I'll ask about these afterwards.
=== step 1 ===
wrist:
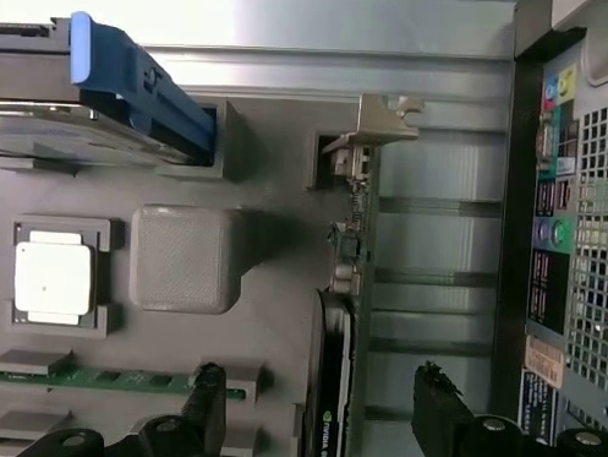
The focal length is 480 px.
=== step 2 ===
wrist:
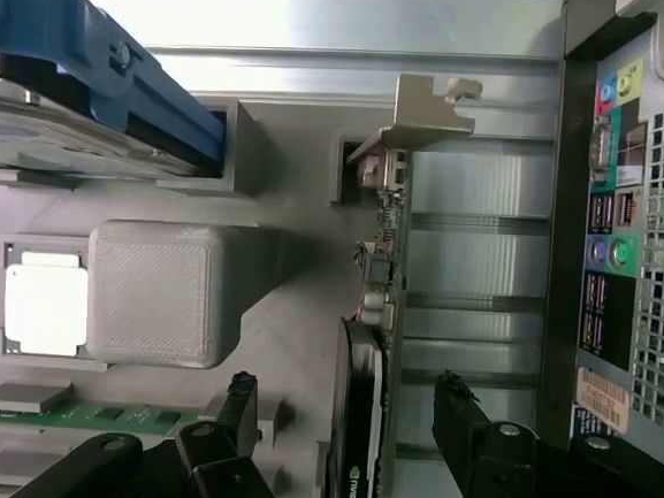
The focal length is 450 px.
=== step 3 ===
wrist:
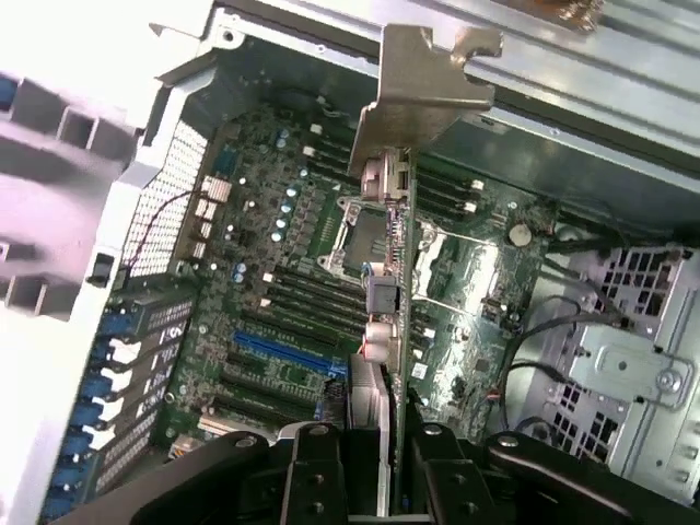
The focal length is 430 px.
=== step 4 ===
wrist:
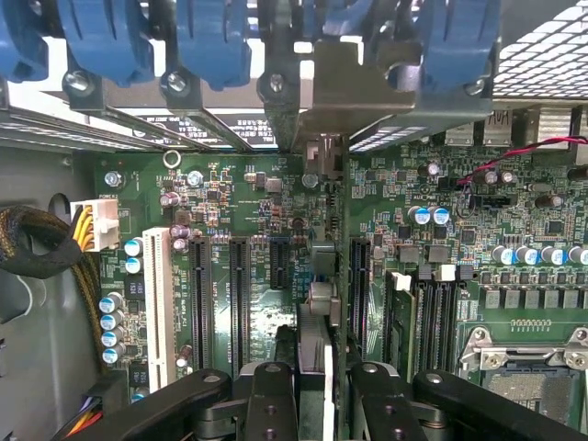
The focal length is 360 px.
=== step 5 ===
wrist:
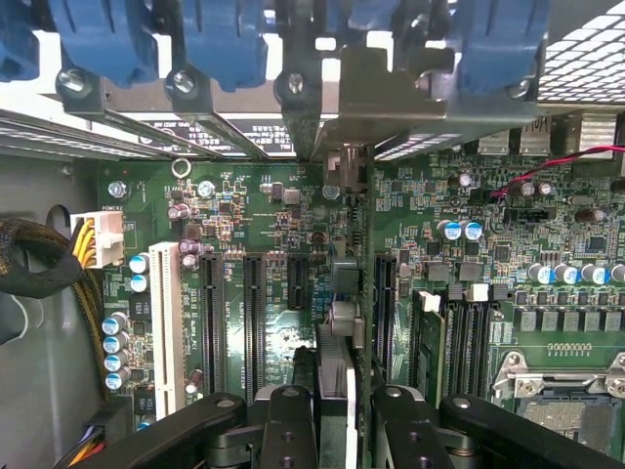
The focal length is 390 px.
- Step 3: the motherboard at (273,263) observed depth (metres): 0.385
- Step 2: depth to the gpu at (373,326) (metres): 0.162
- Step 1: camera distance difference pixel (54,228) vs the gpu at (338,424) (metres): 0.064
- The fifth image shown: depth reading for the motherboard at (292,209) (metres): 0.181
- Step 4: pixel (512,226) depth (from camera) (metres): 0.187
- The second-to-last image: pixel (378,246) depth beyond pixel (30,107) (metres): 0.107
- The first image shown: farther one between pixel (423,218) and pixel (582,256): pixel (423,218)
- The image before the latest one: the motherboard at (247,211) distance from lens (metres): 0.185
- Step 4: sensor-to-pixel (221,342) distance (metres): 0.191
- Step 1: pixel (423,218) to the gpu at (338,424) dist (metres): 0.126
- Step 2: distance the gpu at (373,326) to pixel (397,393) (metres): 0.086
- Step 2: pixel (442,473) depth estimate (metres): 0.234
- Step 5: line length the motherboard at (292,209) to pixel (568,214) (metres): 0.132
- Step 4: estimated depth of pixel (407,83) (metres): 0.073
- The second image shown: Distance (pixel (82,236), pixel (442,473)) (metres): 0.221
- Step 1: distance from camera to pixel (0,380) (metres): 0.249
